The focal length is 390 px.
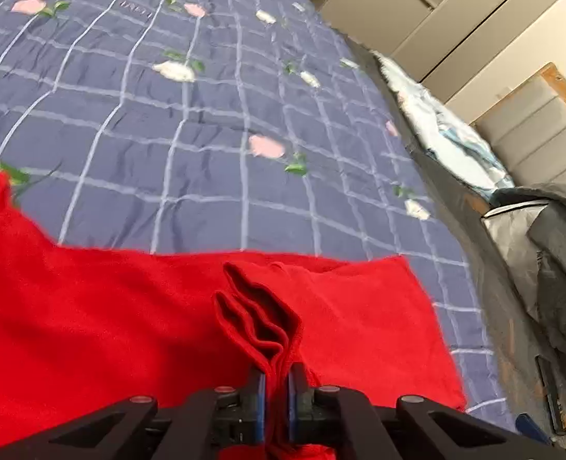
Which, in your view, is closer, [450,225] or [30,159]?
[30,159]

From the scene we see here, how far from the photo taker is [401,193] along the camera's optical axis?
1.709 feet

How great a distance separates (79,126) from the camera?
0.275 meters

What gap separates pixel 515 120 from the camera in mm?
1462

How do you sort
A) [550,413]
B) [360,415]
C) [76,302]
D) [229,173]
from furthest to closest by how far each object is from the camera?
[550,413] → [229,173] → [76,302] → [360,415]

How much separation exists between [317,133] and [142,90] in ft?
0.732

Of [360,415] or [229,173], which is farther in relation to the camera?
[229,173]

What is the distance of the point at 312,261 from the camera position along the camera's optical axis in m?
0.281

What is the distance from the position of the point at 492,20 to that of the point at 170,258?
223.0 centimetres

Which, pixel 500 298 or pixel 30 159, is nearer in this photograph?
pixel 30 159

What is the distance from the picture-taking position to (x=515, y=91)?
4.850 feet

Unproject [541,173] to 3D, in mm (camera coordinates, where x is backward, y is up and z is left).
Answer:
(-1321, 269, -1060)

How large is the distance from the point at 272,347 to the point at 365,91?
665 mm

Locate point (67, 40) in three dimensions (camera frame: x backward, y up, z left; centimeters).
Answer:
(-33.6, 21.5, 23.0)

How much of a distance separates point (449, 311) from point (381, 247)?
11.5 cm

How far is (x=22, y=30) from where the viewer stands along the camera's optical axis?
302 millimetres

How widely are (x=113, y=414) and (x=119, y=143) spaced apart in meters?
0.260

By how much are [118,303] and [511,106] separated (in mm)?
1834

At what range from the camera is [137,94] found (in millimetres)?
345

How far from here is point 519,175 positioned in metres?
1.406

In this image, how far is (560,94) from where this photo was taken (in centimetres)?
132.4

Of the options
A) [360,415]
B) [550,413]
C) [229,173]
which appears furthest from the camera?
[550,413]

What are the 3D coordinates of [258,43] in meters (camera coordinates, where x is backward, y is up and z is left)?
(-0.574, 0.305, 0.037)
